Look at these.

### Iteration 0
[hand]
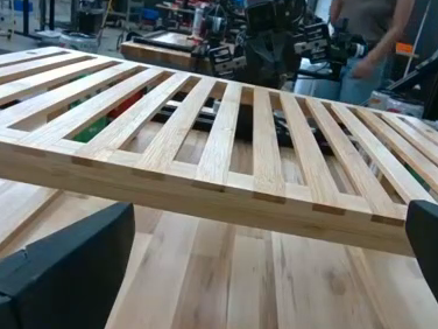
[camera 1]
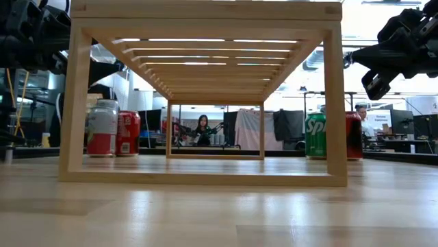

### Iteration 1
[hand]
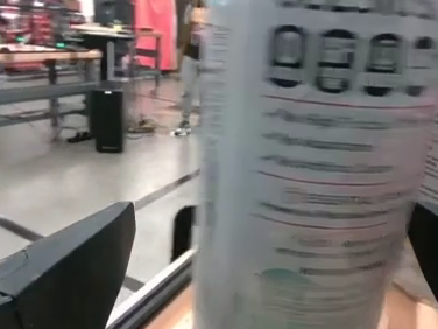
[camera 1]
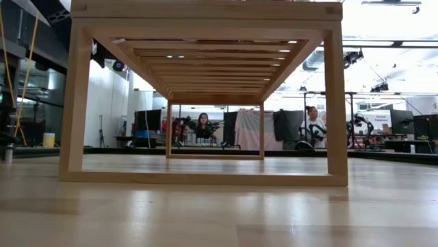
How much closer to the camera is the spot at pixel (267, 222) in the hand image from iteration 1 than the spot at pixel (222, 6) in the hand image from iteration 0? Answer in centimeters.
169.1 cm
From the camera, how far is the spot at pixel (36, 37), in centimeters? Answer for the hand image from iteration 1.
Around 350.0 cm
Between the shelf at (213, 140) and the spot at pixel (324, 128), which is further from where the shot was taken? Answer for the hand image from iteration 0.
The spot at pixel (324, 128)
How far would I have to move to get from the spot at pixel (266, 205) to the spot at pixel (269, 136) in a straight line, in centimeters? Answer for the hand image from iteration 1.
Around 1.6 cm
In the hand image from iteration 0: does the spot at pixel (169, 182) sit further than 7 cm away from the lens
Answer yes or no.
Yes
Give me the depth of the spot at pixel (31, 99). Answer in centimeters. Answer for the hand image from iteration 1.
Around 329.8 cm
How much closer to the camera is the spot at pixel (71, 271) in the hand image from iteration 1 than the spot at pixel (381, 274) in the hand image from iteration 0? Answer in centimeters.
33.4 cm
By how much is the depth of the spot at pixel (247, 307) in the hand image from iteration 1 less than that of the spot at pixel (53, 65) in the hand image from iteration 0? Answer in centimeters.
21.9 cm
